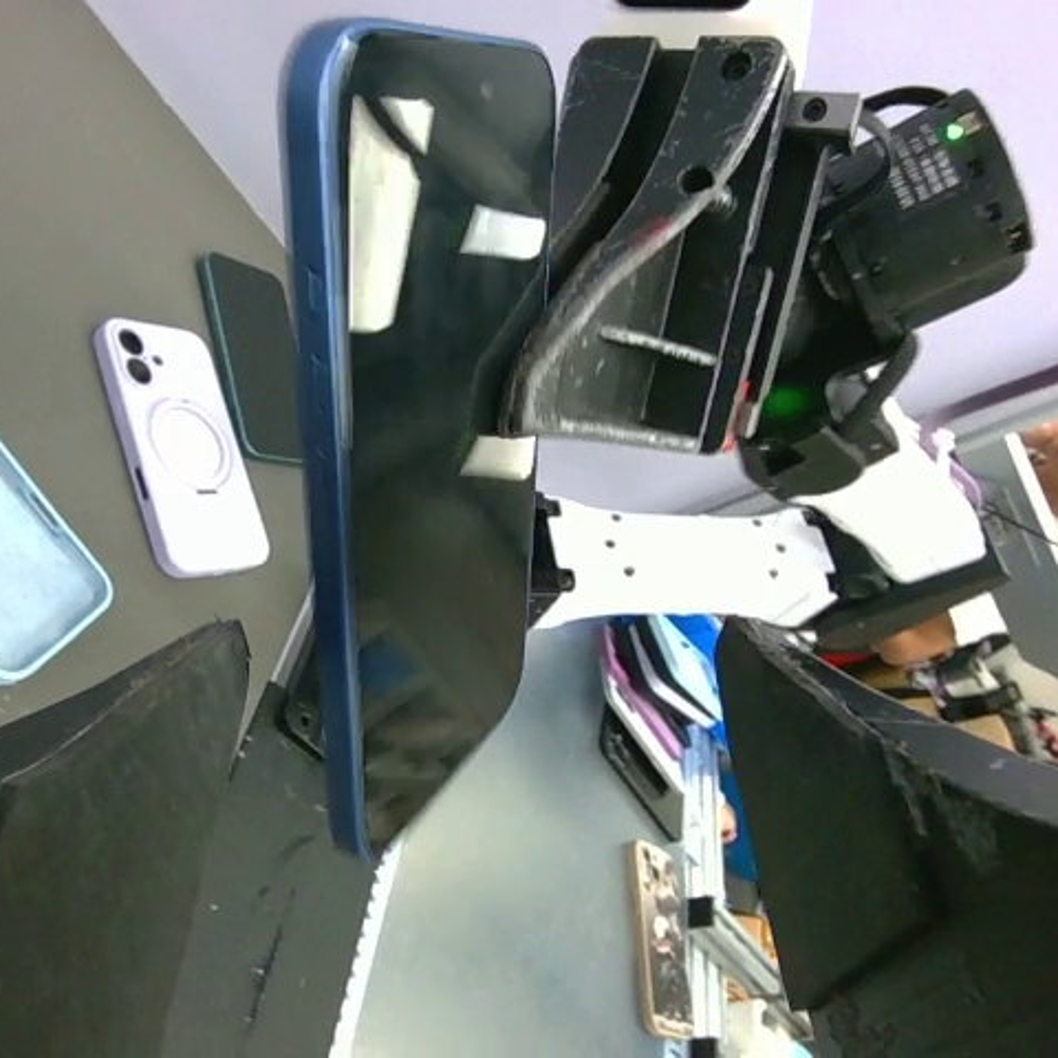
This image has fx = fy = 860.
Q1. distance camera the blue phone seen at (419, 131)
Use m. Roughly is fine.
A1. Its depth is about 0.12 m.

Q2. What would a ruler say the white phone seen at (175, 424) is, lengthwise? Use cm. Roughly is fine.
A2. Best guess, 15 cm.

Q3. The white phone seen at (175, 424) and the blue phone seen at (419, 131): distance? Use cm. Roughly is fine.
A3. Roughly 40 cm.

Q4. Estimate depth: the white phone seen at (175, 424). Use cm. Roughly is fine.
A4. About 49 cm from the camera.

